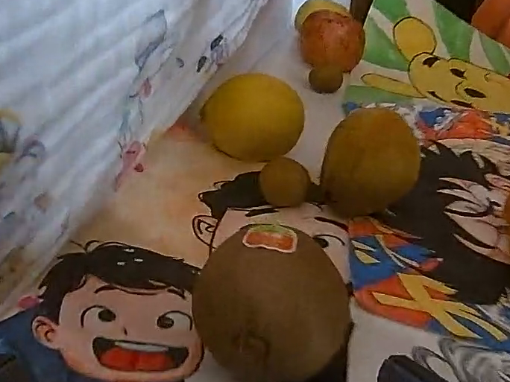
### Suppose you list the objects from nearest to farthest relative to the camera. Is the brown kiwi at (269, 295) listed earlier than the yellow-green fruit at (253, 117)?
yes

### If the left arm grips the small brown ball at (285, 181) across its width and the right arm grips the brown kiwi at (269, 295) the same way, which arm's gripper is open wider, left arm or right arm?
right arm

